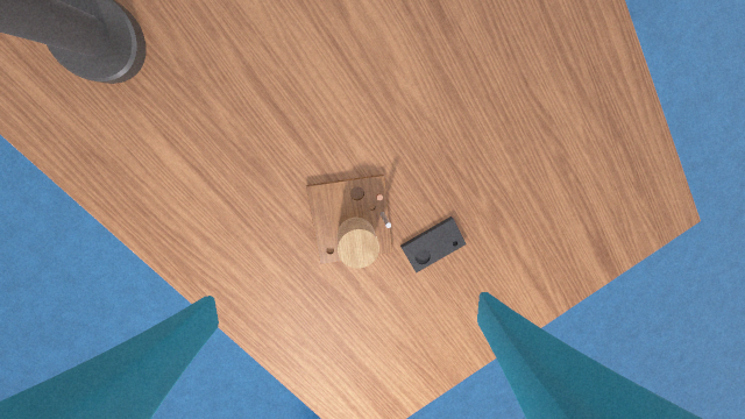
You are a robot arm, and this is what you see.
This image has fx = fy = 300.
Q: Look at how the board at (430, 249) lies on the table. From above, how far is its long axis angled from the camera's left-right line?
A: about 29 degrees
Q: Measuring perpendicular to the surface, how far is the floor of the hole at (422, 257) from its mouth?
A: about 5 millimeters
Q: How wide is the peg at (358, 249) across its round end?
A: about 53 millimeters
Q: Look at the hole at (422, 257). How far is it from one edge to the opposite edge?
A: about 24 millimeters
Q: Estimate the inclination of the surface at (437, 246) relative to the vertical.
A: about 90 degrees
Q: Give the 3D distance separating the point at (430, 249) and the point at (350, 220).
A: about 129 millimeters
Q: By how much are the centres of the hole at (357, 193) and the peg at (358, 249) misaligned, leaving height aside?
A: about 60 millimeters
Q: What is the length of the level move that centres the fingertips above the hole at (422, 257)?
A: about 177 millimeters
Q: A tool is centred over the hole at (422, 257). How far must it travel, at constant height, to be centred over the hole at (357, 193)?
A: about 139 millimeters
